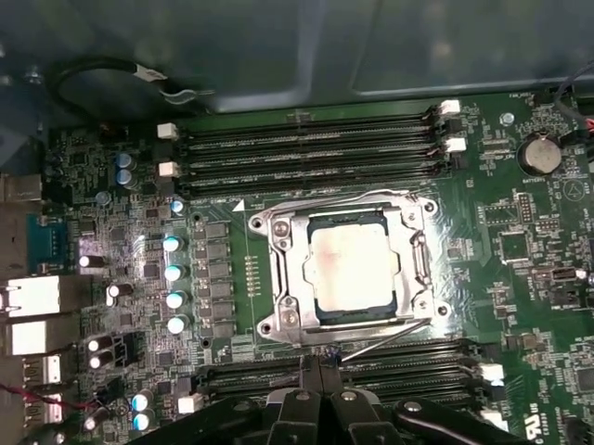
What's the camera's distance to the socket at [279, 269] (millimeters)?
~194 mm
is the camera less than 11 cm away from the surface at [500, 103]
no
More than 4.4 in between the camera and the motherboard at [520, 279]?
yes
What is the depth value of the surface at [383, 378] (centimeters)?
~19 cm
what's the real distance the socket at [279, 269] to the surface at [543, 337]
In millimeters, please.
~148 mm
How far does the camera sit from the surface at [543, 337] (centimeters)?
~20 cm
